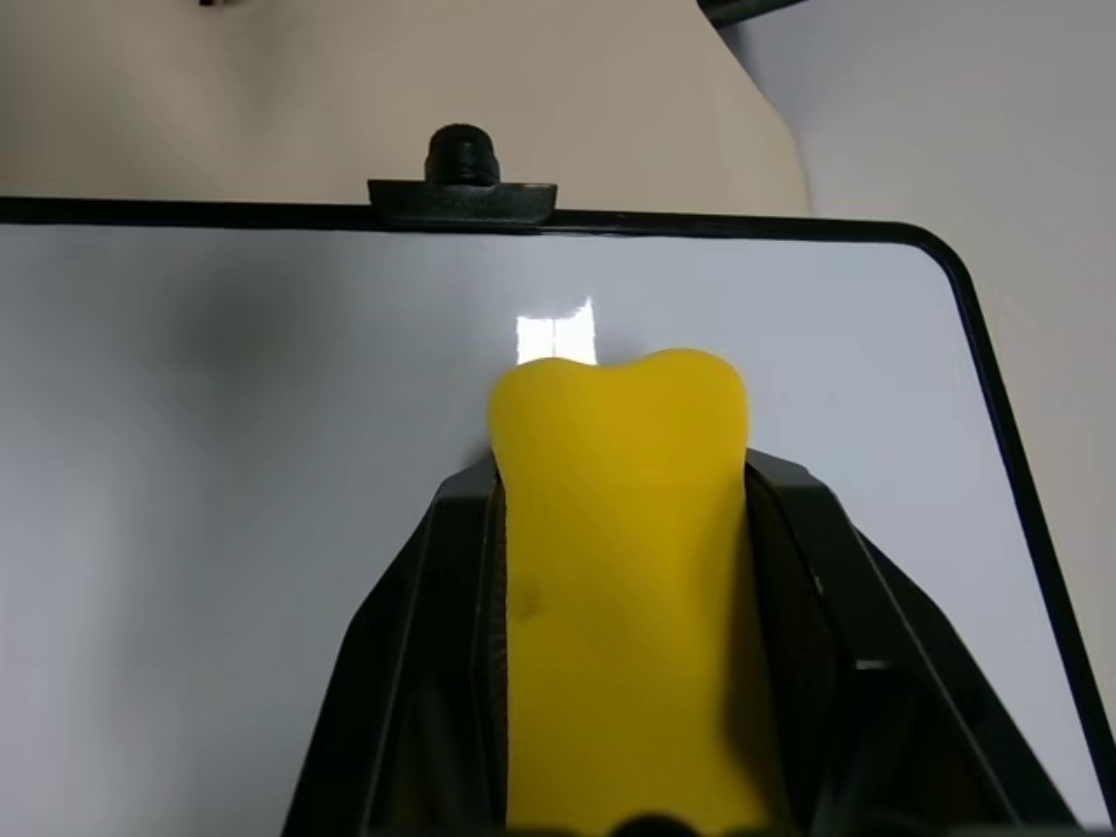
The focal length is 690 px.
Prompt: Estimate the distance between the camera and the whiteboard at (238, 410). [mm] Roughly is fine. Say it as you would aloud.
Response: One hundred three millimetres.

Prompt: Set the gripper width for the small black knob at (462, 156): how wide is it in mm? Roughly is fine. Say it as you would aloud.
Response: Eleven millimetres.

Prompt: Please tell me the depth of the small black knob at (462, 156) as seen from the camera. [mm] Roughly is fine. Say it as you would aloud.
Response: One hundred eighteen millimetres.

